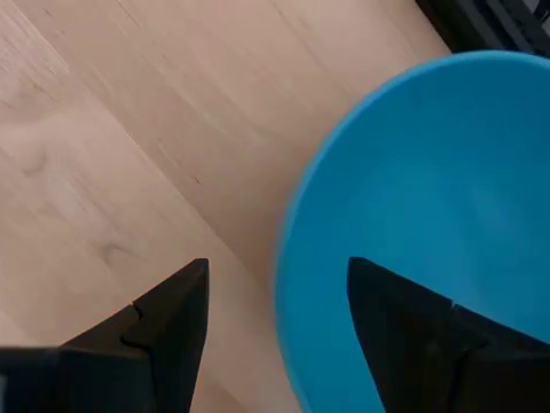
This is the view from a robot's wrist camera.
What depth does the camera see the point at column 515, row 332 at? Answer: Around 68 millimetres
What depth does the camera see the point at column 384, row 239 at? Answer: Around 181 millimetres
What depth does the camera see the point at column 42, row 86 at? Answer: Around 155 millimetres
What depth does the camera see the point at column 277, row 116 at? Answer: Around 181 millimetres
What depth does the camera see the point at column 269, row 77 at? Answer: Around 180 millimetres
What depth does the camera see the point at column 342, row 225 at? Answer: Around 169 millimetres
